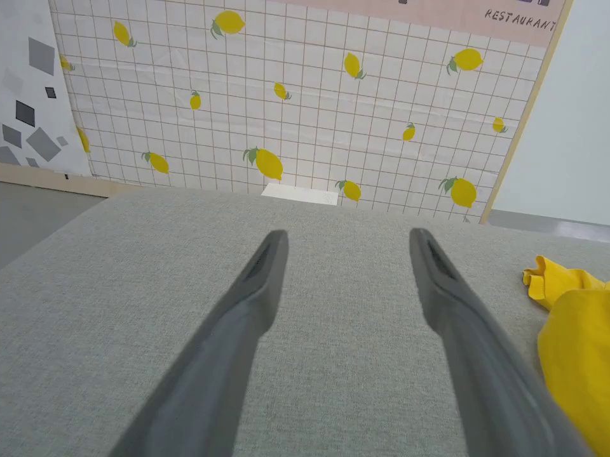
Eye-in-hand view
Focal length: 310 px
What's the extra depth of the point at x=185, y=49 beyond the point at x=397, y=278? ~50.1 cm
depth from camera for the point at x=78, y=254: ~32.6 cm
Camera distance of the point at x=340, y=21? ~71.1 cm
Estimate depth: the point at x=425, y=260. ~9.0 cm
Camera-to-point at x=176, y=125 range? ~91.3 cm
